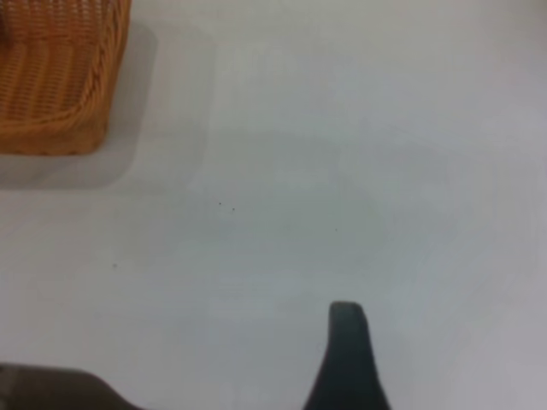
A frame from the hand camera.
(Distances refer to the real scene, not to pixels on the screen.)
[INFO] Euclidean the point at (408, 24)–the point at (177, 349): 0.413 meters.
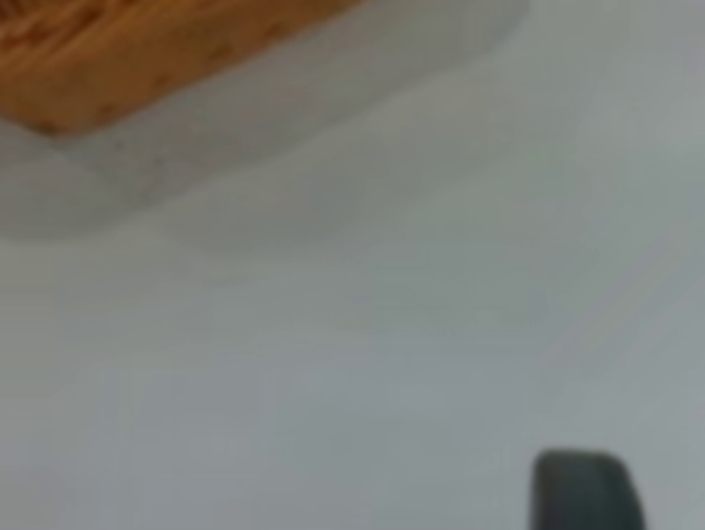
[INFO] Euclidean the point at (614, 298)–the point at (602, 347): 0.016 meters.
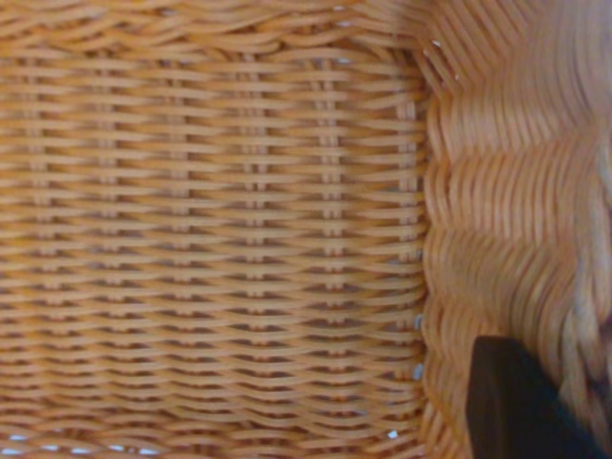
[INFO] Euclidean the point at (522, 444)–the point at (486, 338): 0.038 meters.
